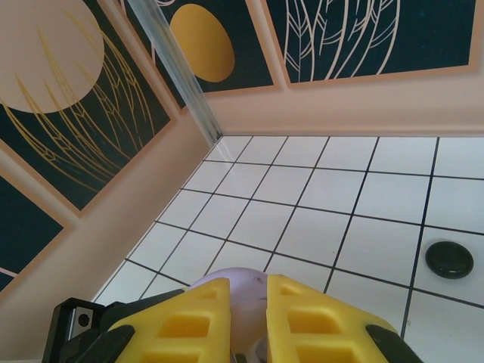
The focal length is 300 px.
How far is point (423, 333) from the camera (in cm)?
33.4
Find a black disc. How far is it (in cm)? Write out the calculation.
Position in the image: (448, 259)
Endpoints: (440, 277), (457, 243)
Apparent span = √((457 - 440)² + (277 - 243)²) = 38 px
Real span ≈ 4.8 cm
Depth = focal length · real span / apparent span = 300 · 4.8 / 38 = 37.9 cm
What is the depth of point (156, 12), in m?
0.663
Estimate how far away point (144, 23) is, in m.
0.665
